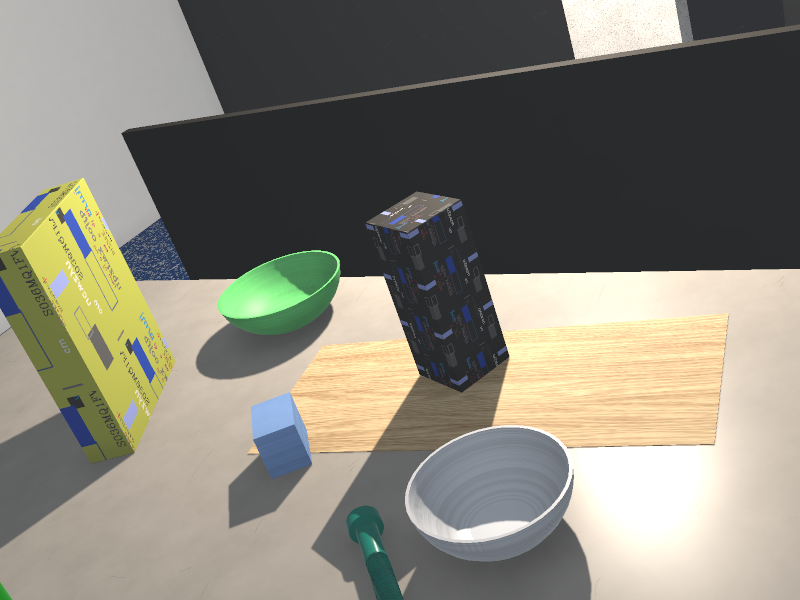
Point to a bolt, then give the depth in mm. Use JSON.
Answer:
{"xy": [373, 551], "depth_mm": 769}

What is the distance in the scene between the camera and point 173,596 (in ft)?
2.747

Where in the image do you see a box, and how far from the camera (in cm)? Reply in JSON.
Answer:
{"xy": [439, 289], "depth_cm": 92.6}

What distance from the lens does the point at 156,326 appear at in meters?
1.221

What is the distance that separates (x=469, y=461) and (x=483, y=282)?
0.211m

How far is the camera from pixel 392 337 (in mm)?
1123

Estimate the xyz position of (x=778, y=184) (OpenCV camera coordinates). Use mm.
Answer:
(483, -148, 1199)

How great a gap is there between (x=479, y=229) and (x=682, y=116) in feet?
1.233

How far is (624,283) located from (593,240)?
325 mm

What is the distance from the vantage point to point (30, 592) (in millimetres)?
908

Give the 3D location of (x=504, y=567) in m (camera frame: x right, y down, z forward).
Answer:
(0.083, 0.212, 0.743)

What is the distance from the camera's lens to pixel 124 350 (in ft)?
3.663

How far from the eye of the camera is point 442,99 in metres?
1.374

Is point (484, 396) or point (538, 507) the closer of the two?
point (538, 507)

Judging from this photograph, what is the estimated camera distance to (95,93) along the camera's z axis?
148.05 inches

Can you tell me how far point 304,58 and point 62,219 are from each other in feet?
9.996

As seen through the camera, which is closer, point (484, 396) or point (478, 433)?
point (478, 433)

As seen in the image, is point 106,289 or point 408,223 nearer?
point 408,223

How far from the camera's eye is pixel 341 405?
1.025 meters
